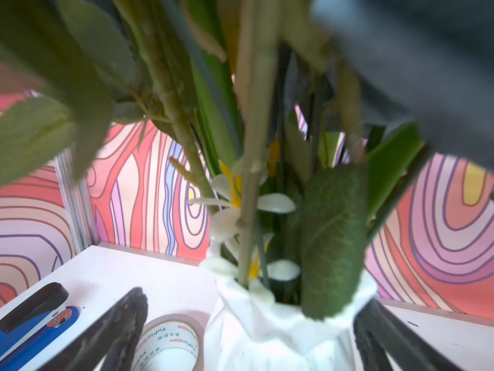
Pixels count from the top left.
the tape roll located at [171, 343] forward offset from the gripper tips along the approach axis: 3.8 inches
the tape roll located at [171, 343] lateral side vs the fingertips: left
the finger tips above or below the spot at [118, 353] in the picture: above
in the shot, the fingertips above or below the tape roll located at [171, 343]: above
